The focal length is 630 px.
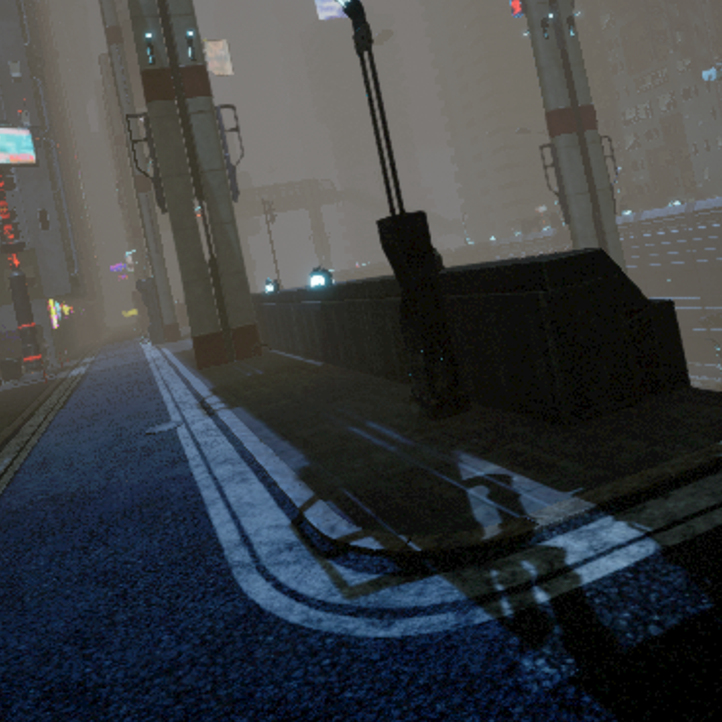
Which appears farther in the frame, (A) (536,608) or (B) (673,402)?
(B) (673,402)

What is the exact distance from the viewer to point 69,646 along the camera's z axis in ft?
16.7

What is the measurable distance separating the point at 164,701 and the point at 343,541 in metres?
2.03

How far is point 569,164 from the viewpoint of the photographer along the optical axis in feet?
83.3

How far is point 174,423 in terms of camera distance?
497 inches

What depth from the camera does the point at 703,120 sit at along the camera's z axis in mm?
64850

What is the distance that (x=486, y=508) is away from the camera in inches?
238

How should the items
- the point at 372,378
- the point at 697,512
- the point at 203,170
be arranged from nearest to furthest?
the point at 697,512, the point at 372,378, the point at 203,170

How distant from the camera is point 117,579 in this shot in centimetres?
611

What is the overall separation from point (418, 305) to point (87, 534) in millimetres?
5049

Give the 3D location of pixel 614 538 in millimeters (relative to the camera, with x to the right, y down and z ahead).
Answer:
(1898, 1274, 5094)

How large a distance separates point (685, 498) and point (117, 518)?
6052mm

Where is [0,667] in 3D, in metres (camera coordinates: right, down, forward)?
(-2.66, 2.20, 4.99)

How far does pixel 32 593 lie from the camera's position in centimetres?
617

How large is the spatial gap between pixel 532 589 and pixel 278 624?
179cm

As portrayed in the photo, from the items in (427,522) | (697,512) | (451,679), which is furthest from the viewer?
(427,522)

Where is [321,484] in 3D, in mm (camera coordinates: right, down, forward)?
(-466, 1349, 7539)

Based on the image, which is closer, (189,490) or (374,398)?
(189,490)

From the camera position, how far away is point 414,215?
29.4 ft

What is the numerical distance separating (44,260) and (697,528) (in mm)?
38374

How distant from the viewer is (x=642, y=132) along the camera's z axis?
72343 mm

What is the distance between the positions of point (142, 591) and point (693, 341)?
2398 inches
